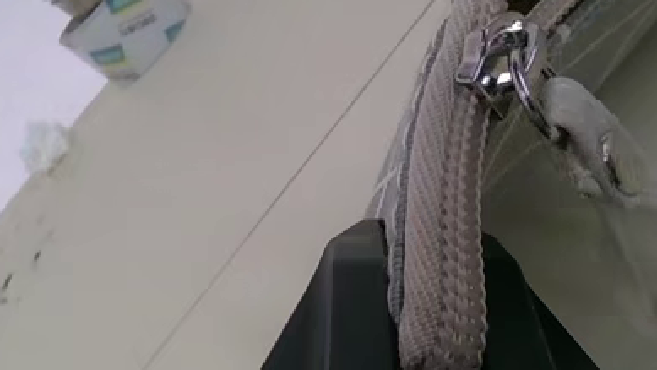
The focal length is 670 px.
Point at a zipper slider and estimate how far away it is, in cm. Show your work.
Pixel: (505, 70)
Endpoints: (456, 78), (554, 75)
Size in the image = √((554 − 456)² + (78 − 75)²) = 98 px
Physical size ≈ 1.1 cm
Depth = focal length × physical size ÷ size in the image = 670 × 1.1 ÷ 98 = 7.5 cm
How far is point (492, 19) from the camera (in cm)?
7.5
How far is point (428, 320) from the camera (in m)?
0.06
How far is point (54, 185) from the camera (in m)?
0.53
